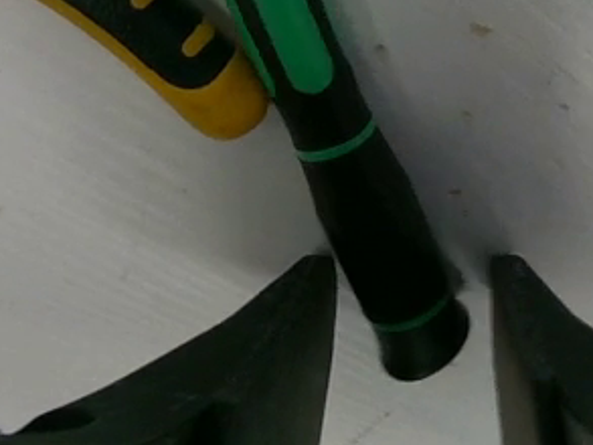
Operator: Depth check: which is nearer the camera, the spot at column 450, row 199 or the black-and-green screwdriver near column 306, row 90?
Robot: the black-and-green screwdriver near column 306, row 90
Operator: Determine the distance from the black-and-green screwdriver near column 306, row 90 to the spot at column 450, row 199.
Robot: ~3.6 cm
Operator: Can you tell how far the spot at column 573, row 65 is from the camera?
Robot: ~11.6 cm
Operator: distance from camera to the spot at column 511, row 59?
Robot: ~11.7 cm
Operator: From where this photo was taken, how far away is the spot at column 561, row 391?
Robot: ~7.7 cm
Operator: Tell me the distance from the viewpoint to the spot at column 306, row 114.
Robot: ~11.6 cm
